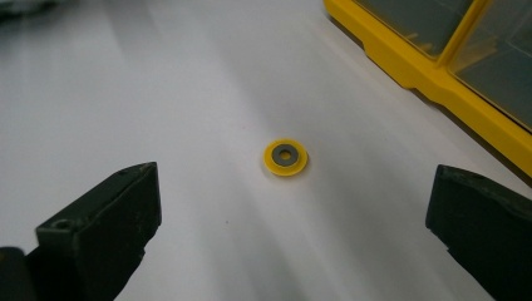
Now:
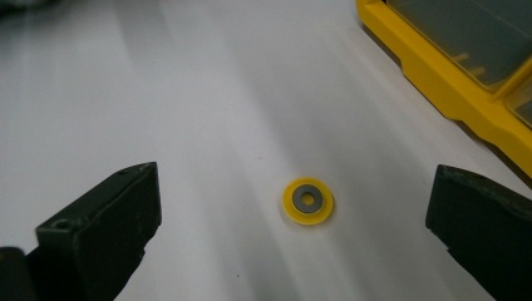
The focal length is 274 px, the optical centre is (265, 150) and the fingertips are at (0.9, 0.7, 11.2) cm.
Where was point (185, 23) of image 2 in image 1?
[170, 20]
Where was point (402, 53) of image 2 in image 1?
[364, 37]
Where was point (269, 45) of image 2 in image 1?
[248, 38]
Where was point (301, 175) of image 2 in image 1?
[279, 137]
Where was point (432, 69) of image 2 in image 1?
[389, 47]
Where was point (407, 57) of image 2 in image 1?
[368, 40]
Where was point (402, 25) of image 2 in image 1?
[363, 14]
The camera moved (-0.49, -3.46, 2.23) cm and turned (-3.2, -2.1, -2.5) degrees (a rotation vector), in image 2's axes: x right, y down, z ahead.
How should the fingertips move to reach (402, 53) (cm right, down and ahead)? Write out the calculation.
In image 1: (364, 37)
Lens distortion: small
Corrected for the turn = (364, 37) rotated by (3.2, 2.1, 2.5) degrees = (384, 22)
Parallax in y = 22 - 53 = -31 px
Pixels from centre = 22 - 150 = -128 px
Depth = (focal length * move down - pixels from centre * move ahead) / parallax = (274 * (-3.46) - (-128) * 2.23) / (-31) = (-948.04 - (-285.44)) / (-31) = -662.6 / (-31) = 21.4 cm
Right of the camera ≈ 10.8 cm
Down from the camera ≈ -7.7 cm
From the fingertips = (right, down, depth) - fingertips = (10.8, -7.7, 21.4) - (0.9, 0.7, 11.2) = (9.9, -8.4, 10.2) cm
Between the fingers? no
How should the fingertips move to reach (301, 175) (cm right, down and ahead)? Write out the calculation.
In image 1: (279, 137)
Lens distortion: small
Corrected for the turn = (279, 137) rotated by (3.2, 2.1, 2.5) degrees = (290, 122)
Parallax in y = 122 - 175 = -53 px
Pixels from centre = 122 - 150 = -28 px
Depth = (focal length * move down - pixels from centre * move ahead) / parallax = (274 * (-3.46) - (-28) * 2.23) / (-53) = (-948.04 - (-62.44)) / (-53) = -885.6 / (-53) = 16.7 cm
Right of the camera = (x - centre x) * depth / focal length = (301 - 265) * 16.7 / 274 = 2.2 cm
Down from the camera = (y - centre y) * depth / focal length = (175 - 150) * 16.7 / 274 = 1.5 cm
From the fingertips = (right, down, depth) - fingertips = (2.2, 1.5, 16.7) - (0.9, 0.7, 11.2) = (1.3, 0.8, 5.5) cm
Between the fingers? no
